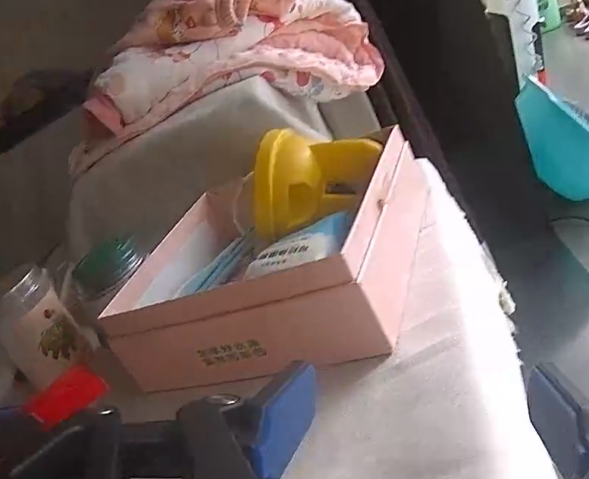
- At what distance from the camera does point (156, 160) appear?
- Around 23.4in.
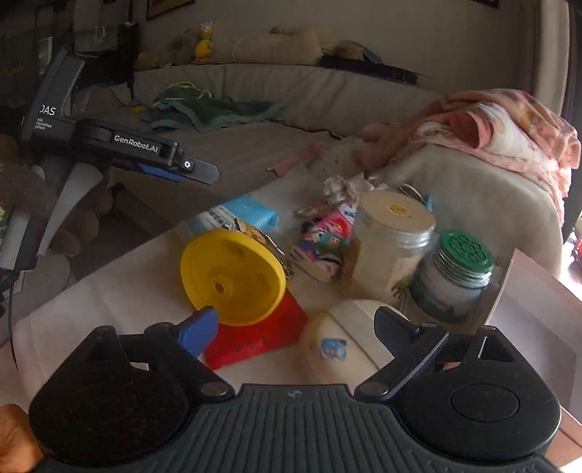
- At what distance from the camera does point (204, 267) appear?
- Around 9.4in.
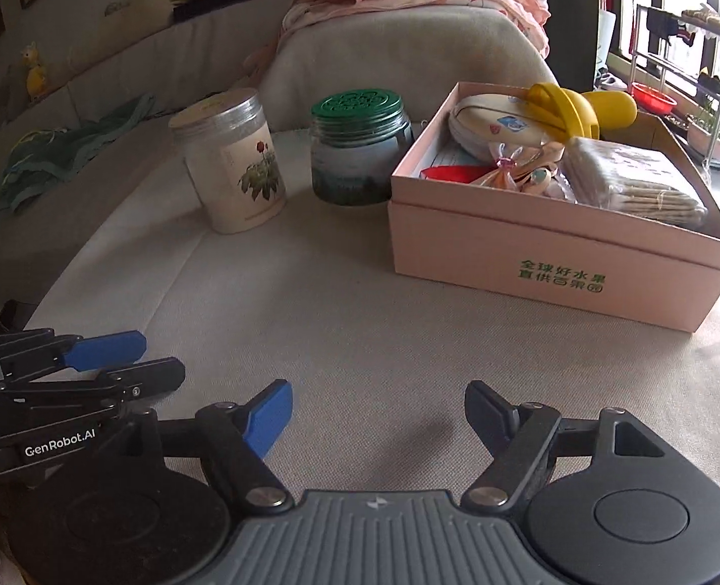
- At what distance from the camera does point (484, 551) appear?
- Around 1.7in.
